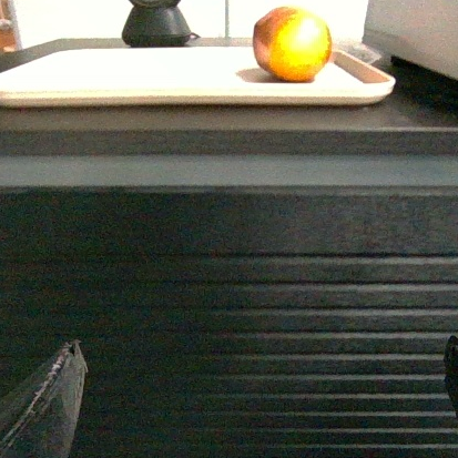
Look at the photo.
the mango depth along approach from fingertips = 316 millimetres
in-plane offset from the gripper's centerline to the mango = 49 millimetres to the right, 35 millimetres up
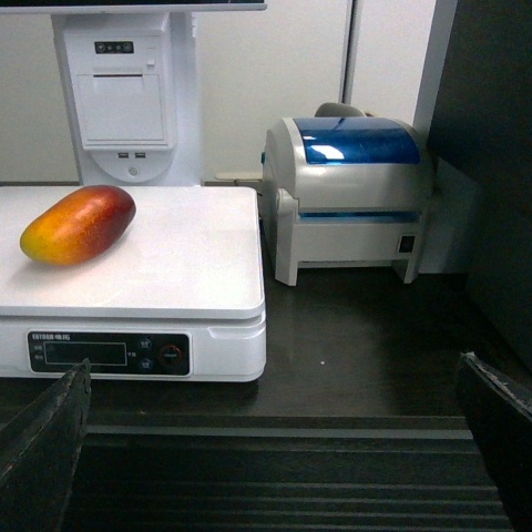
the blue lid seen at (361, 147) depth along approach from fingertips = 415 millimetres
